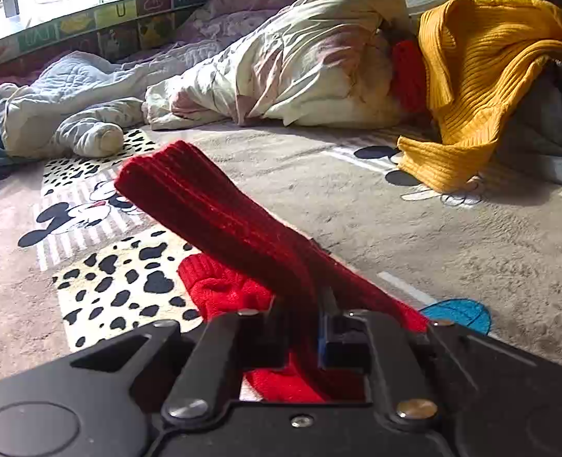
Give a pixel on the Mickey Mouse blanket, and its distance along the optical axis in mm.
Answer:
(483, 245), 405 mm

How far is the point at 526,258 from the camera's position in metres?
0.370

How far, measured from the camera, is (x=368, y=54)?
68.8 cm

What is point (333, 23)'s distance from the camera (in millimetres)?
670

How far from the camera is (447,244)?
42.0cm

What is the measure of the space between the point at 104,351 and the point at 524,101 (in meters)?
0.644

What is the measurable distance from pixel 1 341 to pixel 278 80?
2.204 feet

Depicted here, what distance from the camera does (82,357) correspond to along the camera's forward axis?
75mm

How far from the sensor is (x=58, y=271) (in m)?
0.485

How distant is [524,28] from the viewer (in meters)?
0.495

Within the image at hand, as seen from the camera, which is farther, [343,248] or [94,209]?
[94,209]

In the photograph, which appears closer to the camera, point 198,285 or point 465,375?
point 465,375

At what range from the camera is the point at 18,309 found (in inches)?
16.77

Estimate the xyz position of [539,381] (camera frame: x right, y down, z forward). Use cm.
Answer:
(5.1, 3.2, 6.0)

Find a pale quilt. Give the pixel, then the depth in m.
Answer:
(68,114), 0.985 m

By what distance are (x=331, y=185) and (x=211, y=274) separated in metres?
0.261

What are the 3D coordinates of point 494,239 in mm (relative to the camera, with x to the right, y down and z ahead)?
(253, 16, 410)

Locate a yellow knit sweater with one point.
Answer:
(487, 79)

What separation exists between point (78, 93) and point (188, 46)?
1.559 ft

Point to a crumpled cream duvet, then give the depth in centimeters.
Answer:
(302, 68), 68.9 centimeters

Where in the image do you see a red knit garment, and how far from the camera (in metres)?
(217, 213), 0.121 metres
